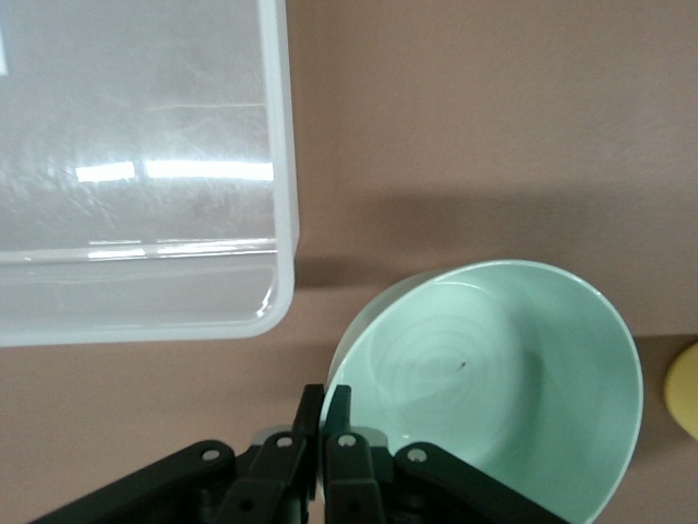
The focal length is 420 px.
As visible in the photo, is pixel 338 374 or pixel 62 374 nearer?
pixel 338 374

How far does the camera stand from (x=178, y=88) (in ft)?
0.654

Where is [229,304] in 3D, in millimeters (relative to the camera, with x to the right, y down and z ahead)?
(-42, 13, 146)

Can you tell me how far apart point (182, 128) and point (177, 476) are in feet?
0.525

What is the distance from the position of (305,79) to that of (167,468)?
0.561 ft

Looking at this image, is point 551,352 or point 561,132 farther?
point 561,132

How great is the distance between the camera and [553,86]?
7.97 inches

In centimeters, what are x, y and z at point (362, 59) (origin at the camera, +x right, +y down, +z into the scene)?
(0.5, -9.8, 19.9)

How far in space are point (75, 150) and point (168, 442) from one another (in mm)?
159

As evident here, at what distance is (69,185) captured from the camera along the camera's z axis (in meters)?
0.206

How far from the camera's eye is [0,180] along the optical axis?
0.205 metres

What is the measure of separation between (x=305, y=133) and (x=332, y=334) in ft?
0.334

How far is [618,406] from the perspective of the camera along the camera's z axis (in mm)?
141

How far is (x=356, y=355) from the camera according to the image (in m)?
0.176

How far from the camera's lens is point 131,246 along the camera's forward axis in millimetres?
211

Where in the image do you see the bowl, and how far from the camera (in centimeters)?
(501,382), 18.1 centimeters

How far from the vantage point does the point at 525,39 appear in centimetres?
19.9

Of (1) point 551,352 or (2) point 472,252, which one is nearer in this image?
(1) point 551,352
